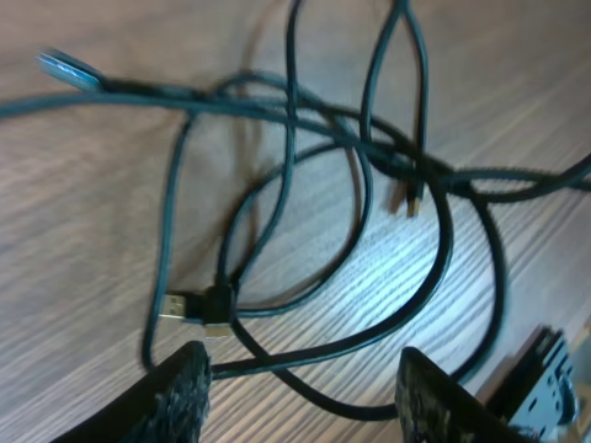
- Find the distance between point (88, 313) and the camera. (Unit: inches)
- It's roughly 8 in from the lens.
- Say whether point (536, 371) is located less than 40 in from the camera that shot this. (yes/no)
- Yes.
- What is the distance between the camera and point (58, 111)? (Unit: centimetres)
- It's about 19 cm away.
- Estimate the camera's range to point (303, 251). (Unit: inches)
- It's roughly 10 in from the lens.
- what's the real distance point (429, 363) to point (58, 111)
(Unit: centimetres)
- It's about 19 cm.
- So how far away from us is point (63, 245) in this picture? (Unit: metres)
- Around 0.19 m.
